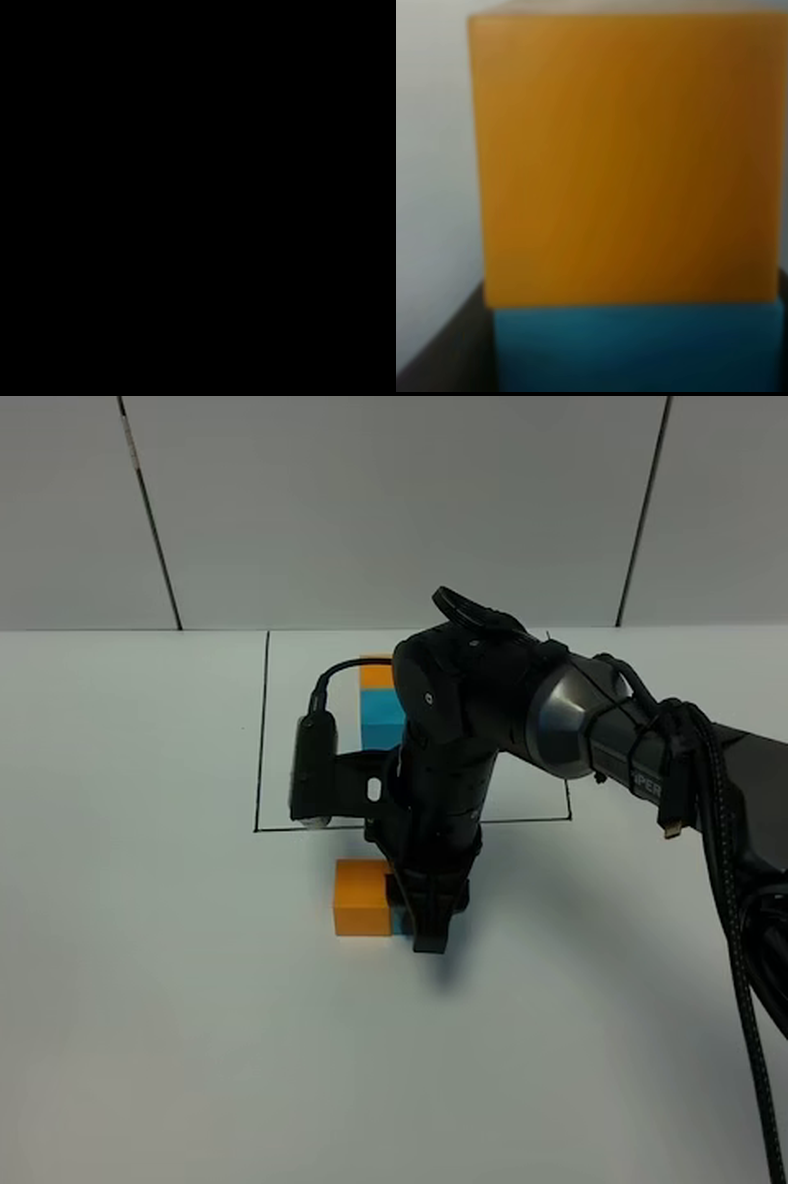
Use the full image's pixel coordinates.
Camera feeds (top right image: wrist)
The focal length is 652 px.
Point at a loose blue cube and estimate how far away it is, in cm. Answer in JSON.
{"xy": [637, 344], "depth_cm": 10.1}
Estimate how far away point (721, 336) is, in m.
0.10
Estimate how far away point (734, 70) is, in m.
0.09
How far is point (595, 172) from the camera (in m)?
0.09
